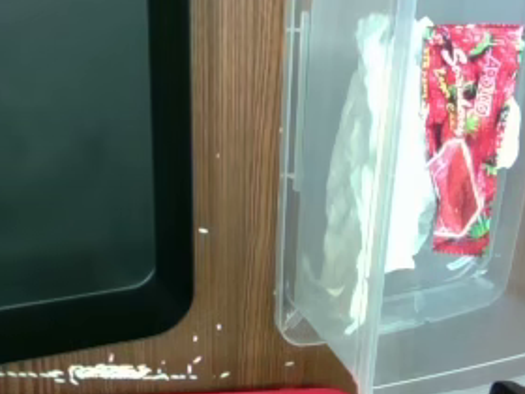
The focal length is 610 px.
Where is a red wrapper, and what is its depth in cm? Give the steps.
Position in the image: (471, 49)
Edges: (472, 25), (472, 254)
Apparent size = 254 - 25 = 229 px
Real size: about 12.9 cm
Distance = focal length * real size / apparent size = 610 * 12.9 / 229 = 34.4 cm
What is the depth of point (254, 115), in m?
0.350
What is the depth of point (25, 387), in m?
0.356
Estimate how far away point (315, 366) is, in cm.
42.4
